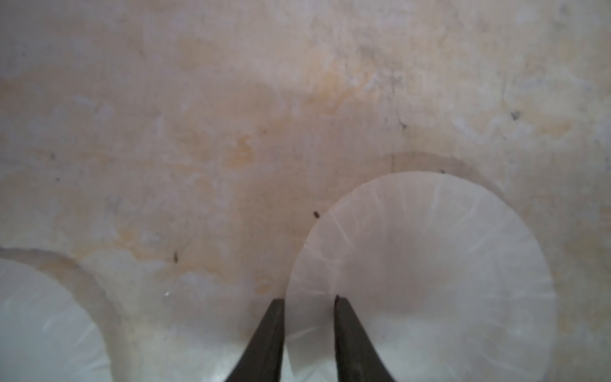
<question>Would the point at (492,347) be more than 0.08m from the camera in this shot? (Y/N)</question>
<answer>Y.</answer>
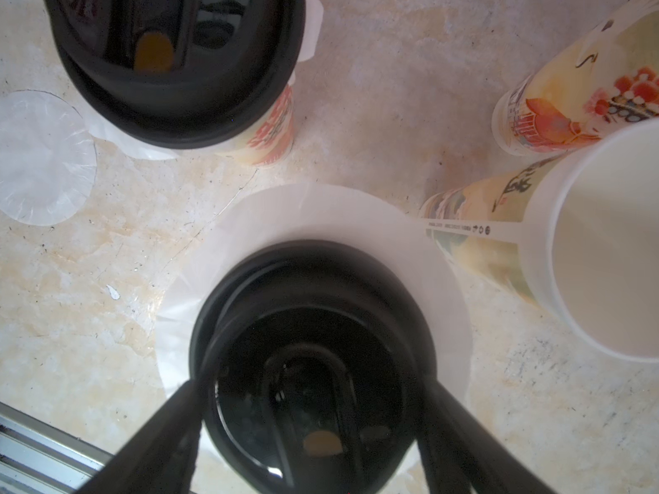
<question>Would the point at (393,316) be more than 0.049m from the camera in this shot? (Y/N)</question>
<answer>Y.</answer>
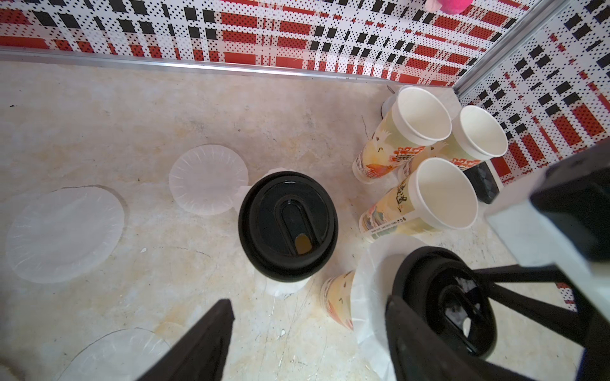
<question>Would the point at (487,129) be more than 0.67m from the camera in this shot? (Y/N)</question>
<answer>N.</answer>
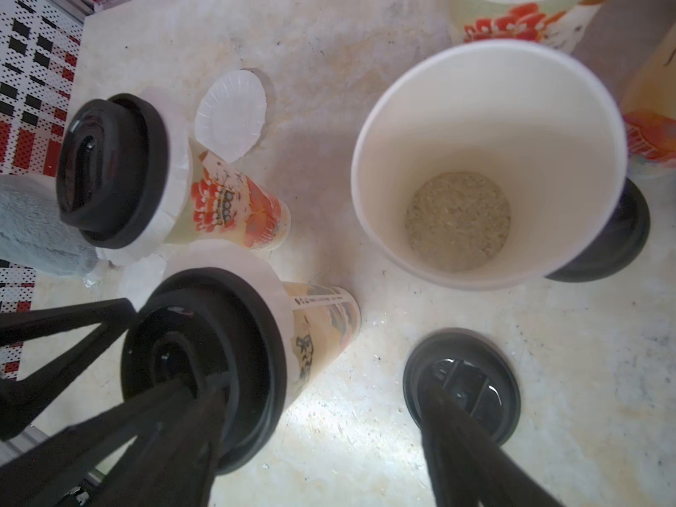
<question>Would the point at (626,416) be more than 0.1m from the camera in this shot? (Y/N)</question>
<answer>Y.</answer>
